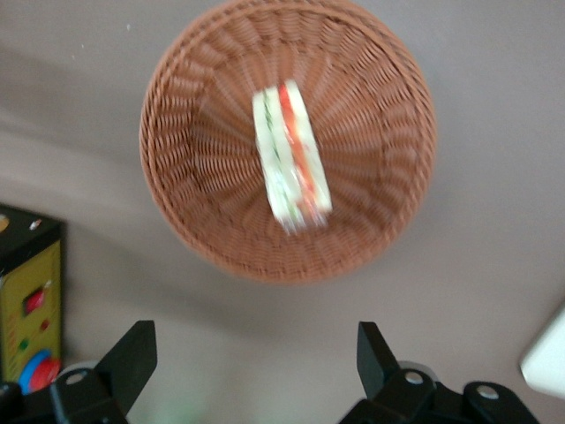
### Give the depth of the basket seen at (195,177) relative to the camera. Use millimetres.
410 millimetres

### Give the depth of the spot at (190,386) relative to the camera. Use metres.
0.548 metres

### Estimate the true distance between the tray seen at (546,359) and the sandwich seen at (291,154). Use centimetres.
47.5 centimetres

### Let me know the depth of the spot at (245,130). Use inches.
14.8 inches

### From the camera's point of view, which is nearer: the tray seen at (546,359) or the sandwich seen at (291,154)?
The sandwich

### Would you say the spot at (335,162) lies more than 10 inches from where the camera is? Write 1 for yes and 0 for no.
1

